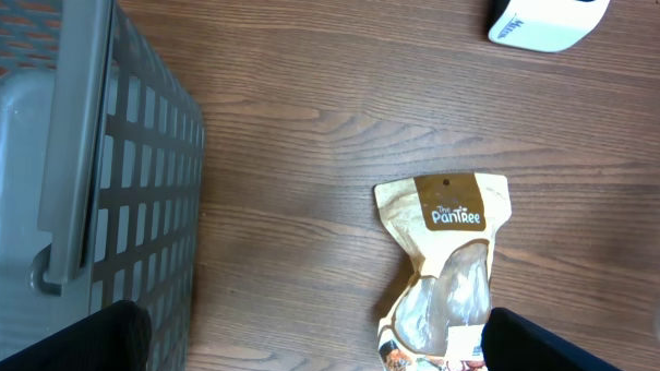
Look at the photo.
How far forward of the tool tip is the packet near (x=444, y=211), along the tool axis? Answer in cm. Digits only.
26.0

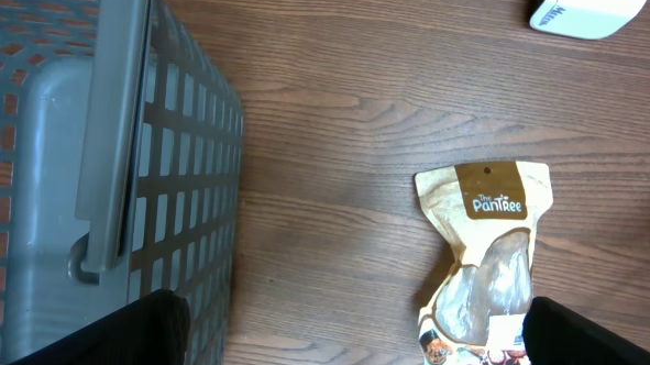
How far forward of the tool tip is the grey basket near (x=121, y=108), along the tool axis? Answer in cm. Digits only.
7.3

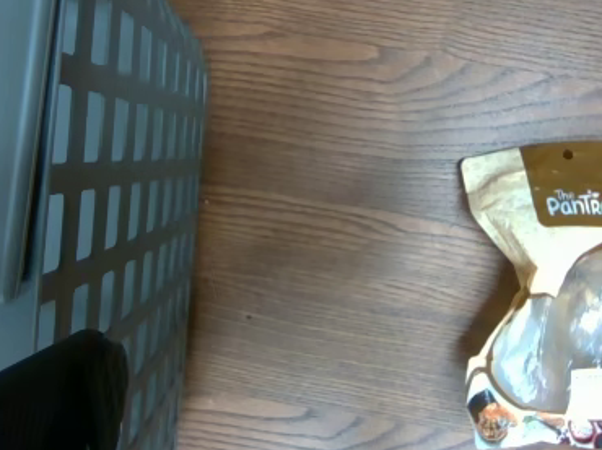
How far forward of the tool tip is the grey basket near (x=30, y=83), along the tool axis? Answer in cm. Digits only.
5.4

